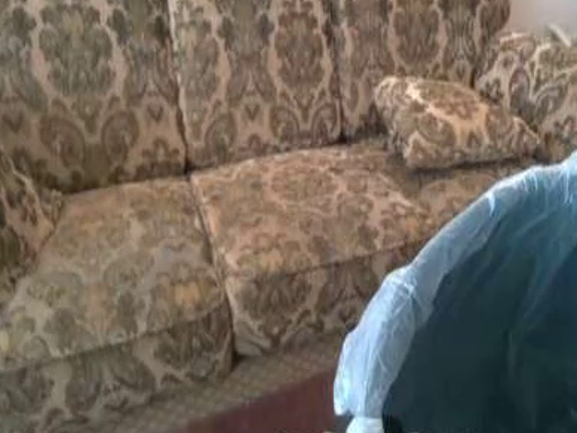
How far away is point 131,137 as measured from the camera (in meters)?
1.53

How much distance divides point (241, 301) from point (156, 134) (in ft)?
2.09

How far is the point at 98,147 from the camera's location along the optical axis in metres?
1.50

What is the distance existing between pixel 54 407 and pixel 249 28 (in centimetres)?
100.5

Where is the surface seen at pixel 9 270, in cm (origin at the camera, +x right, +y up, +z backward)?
(-60.9, -9.2, -112.4)

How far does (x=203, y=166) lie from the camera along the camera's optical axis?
5.264ft

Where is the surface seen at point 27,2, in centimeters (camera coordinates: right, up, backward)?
(-69.8, 43.0, -141.7)

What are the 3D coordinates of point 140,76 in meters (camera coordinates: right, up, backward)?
(-0.438, 0.312, -1.526)

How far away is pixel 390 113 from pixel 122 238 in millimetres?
871

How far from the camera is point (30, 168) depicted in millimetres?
1451

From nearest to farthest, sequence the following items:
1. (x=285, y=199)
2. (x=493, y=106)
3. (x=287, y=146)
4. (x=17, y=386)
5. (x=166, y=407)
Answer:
1. (x=17, y=386)
2. (x=166, y=407)
3. (x=285, y=199)
4. (x=493, y=106)
5. (x=287, y=146)

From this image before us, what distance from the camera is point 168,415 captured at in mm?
1105

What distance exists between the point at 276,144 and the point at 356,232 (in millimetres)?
546

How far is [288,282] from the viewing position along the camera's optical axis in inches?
43.90

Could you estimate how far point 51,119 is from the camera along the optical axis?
145.7cm

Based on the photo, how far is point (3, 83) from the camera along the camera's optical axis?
1415mm

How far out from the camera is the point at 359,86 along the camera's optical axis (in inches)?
67.75

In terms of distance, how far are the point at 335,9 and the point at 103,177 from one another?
2.818 ft

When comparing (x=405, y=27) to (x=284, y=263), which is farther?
(x=405, y=27)

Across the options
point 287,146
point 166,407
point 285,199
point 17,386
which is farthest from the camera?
point 287,146

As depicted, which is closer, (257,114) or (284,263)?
(284,263)

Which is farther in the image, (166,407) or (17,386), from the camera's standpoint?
(166,407)

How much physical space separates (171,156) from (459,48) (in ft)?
3.57
